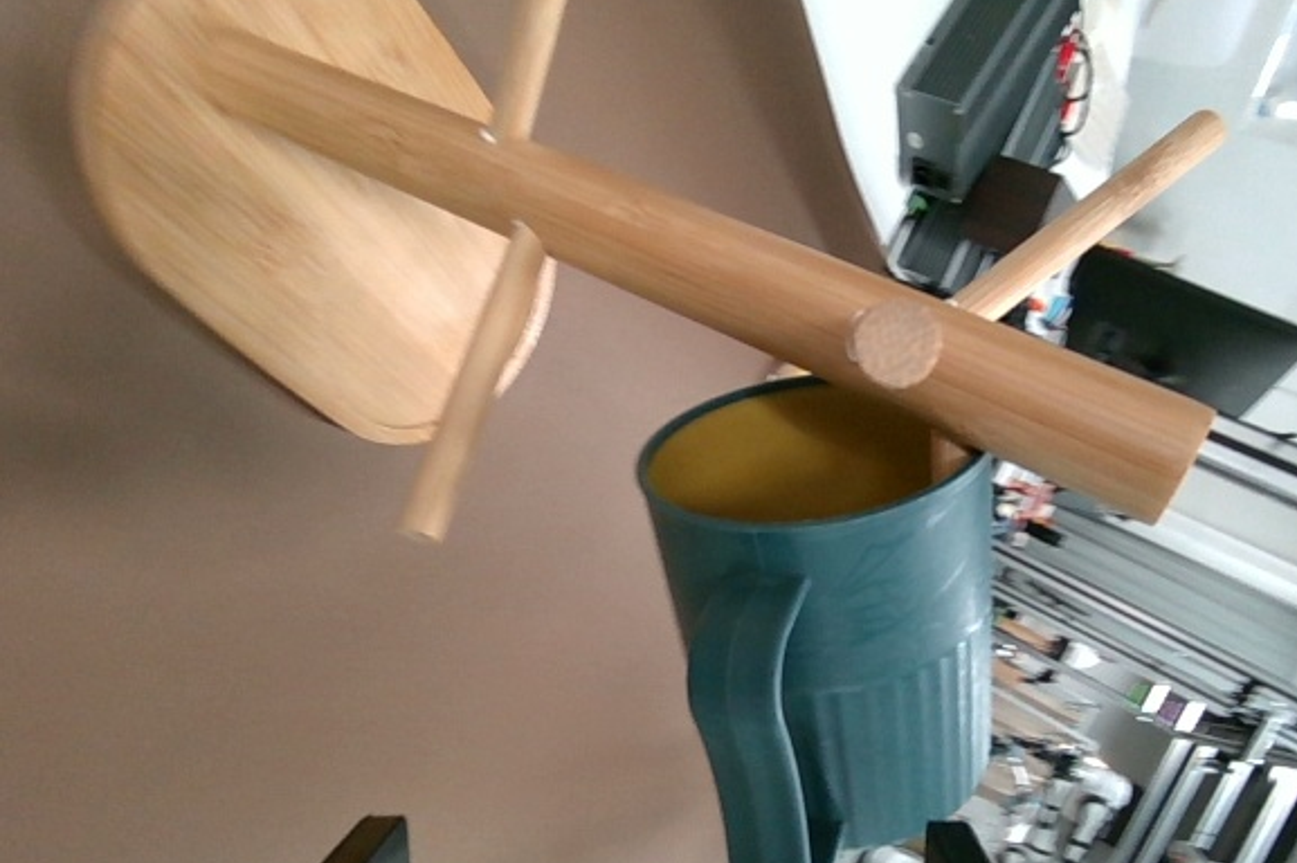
Determine the length of the cup seen at (826,569). -> 11.2 cm
Depth of the cup seen at (826,569) from the viewer? -> 17.0 cm
